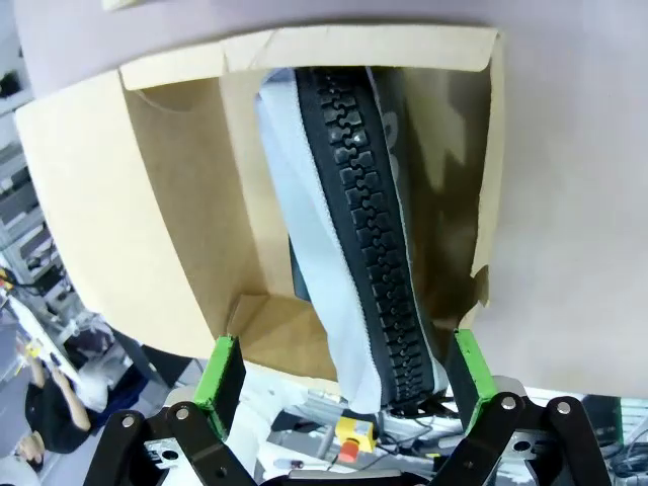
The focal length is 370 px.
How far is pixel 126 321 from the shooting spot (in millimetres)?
326

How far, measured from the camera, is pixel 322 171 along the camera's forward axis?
137mm

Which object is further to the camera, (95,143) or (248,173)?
(248,173)

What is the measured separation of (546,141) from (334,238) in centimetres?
14.5

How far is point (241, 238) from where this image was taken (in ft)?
0.992

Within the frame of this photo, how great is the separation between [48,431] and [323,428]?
230.6 cm

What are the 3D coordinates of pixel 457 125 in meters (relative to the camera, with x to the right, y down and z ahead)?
(0.079, -0.074, 0.201)

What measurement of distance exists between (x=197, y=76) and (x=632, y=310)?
0.336 meters

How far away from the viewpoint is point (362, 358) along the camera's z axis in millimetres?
176

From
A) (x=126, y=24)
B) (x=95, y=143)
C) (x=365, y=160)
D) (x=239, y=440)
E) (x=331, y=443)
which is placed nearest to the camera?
(x=365, y=160)

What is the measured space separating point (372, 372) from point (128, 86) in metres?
0.196

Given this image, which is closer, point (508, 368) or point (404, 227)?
point (404, 227)

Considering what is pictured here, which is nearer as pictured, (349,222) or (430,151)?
(349,222)

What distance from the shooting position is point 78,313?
178.1cm

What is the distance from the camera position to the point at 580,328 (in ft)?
0.813

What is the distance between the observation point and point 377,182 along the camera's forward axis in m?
0.136

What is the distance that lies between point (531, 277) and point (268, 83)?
22.0 centimetres

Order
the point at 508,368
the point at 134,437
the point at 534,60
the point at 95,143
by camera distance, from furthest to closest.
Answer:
the point at 508,368 > the point at 95,143 > the point at 534,60 > the point at 134,437

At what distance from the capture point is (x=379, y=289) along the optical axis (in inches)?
6.06

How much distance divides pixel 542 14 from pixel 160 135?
9.04 inches

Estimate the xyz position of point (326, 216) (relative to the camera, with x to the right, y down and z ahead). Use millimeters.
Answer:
(1, -13, 143)

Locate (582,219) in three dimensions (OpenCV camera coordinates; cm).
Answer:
(17.0, -2.0, 20.0)

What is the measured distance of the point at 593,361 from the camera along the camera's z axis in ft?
0.855
